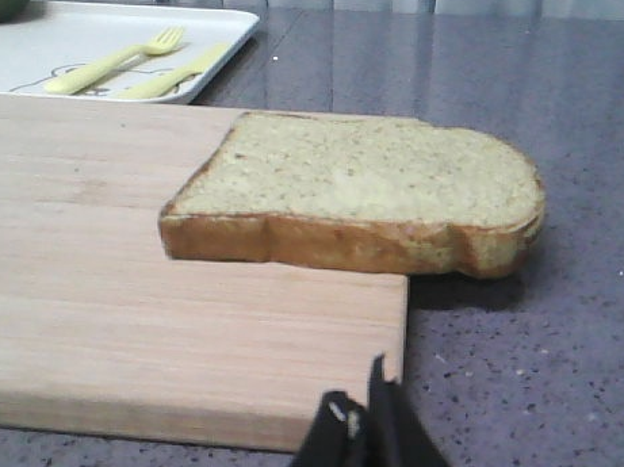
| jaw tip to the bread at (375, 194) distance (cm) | 15.8 |
